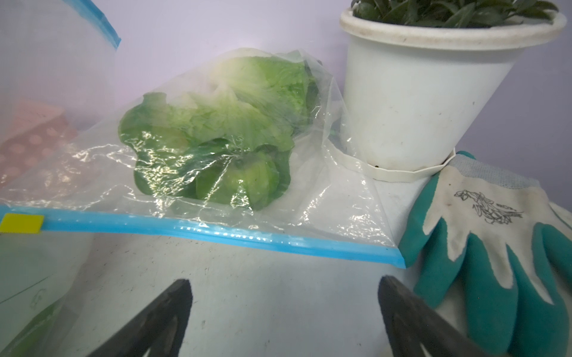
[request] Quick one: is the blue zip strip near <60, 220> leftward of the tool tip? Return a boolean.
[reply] true
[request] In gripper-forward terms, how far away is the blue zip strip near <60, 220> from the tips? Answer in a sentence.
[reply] The blue zip strip near <60, 220> lies ahead of the gripper tips, along the gripper axis, by 3.0 centimetres.
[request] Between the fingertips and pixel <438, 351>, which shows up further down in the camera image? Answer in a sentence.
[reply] Pixel <438, 351> is further down in the camera image.
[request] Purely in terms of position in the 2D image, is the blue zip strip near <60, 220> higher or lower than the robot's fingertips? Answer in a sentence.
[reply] In the 2D image, the blue zip strip near <60, 220> appears higher than the robot's fingertips.
